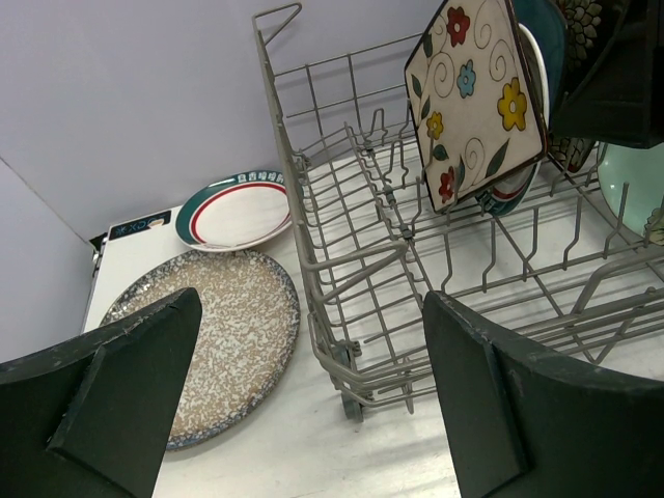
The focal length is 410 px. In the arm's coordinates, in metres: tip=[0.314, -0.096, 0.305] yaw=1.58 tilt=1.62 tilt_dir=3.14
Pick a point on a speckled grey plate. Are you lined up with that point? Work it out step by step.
Speckled grey plate: at (250, 324)
Where the gripper would land, going straight down: (379, 488)
Error right in the image ≈ -0.141 m
Error up in the image ≈ 0.183 m
Image right, in the arm's axes = (cos(yaw), sin(yaw)) = (cos(1.58), sin(1.58)) = (-0.009, 1.000)
Image up, in the arm's axes = (-sin(yaw), cos(yaw)) = (-1.000, -0.009)
Move = error right * image right + error up * image up = -0.141 * (-0.009, 1.000) + 0.183 * (-1.000, -0.009) = (-0.182, -0.143) m
Goal = tip + move = (0.314, -0.096) + (-0.182, -0.143) = (0.132, -0.239) m
Length of the move = sqrt((-0.182)^2 + (-0.143)^2) = 0.231 m
Lined up (within 0.02 m)? 0.231 >= 0.02, so no
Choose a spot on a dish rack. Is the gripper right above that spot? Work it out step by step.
Dish rack: at (554, 270)
Where the gripper would land, going straight down: (379, 488)
Error right in the image ≈ 0.216 m
Error up in the image ≈ 0.204 m
Image right, in the arm's axes = (cos(yaw), sin(yaw)) = (cos(1.58), sin(1.58)) = (-0.009, 1.000)
Image up, in the arm's axes = (-sin(yaw), cos(yaw)) = (-1.000, -0.009)
Move = error right * image right + error up * image up = 0.216 * (-0.009, 1.000) + 0.204 * (-1.000, -0.009) = (-0.206, 0.214) m
Goal = tip + move = (0.314, -0.096) + (-0.206, 0.214) = (0.108, 0.118) m
Length of the move = sqrt((-0.206)^2 + 0.214^2) = 0.297 m
Lined up (within 0.02 m)? 0.297 >= 0.02, so no
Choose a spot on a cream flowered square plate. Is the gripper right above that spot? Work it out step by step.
Cream flowered square plate: at (480, 129)
Where the gripper would land, going straight down: (379, 488)
Error right in the image ≈ 0.143 m
Error up in the image ≈ 0.287 m
Image right, in the arm's axes = (cos(yaw), sin(yaw)) = (cos(1.58), sin(1.58)) = (-0.009, 1.000)
Image up, in the arm's axes = (-sin(yaw), cos(yaw)) = (-1.000, -0.009)
Move = error right * image right + error up * image up = 0.143 * (-0.009, 1.000) + 0.287 * (-1.000, -0.009) = (-0.288, 0.140) m
Goal = tip + move = (0.314, -0.096) + (-0.288, 0.140) = (0.026, 0.044) m
Length of the move = sqrt((-0.288)^2 + 0.140^2) = 0.320 m
Lined up (within 0.02 m)? 0.320 >= 0.02, so no
